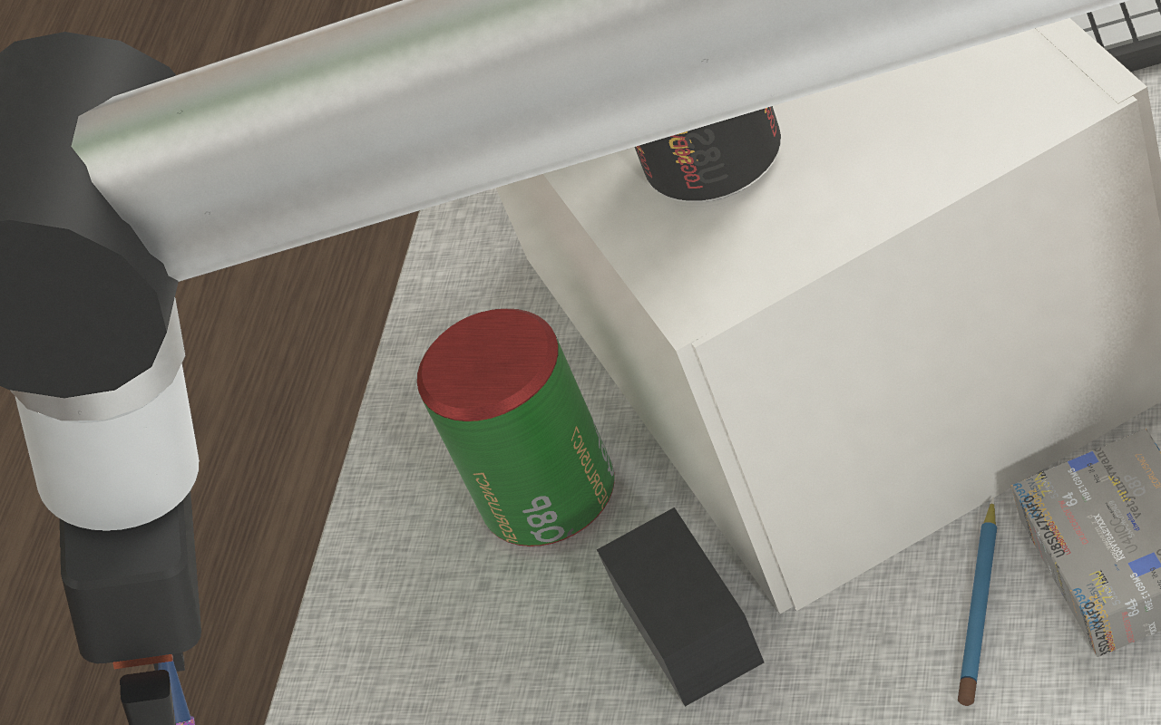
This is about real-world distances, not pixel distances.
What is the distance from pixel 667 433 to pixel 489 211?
27.1 centimetres

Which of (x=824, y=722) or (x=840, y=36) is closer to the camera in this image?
(x=840, y=36)

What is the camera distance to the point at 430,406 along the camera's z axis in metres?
1.265

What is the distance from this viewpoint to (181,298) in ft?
9.457

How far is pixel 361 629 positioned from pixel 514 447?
0.139 m

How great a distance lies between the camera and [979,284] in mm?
1165

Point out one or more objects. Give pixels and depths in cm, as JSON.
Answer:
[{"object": "pen", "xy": [978, 609], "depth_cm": 120.9}, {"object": "block", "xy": [680, 606], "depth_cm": 122.1}]

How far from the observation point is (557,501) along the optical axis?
1.300 meters

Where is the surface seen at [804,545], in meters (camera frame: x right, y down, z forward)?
(0.107, 0.087, 1.223)

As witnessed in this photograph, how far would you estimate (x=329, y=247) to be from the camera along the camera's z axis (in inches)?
112.86

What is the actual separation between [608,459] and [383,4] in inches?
74.65

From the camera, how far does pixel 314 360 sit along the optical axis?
275.0 centimetres

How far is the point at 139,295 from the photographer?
0.862 meters

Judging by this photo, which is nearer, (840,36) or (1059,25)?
(840,36)

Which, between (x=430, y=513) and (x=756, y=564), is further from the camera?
(x=430, y=513)

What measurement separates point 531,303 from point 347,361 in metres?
1.301

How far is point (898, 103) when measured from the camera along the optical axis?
3.875ft

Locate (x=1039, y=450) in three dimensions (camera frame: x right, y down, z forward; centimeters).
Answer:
(22.5, 4.3, 125.4)
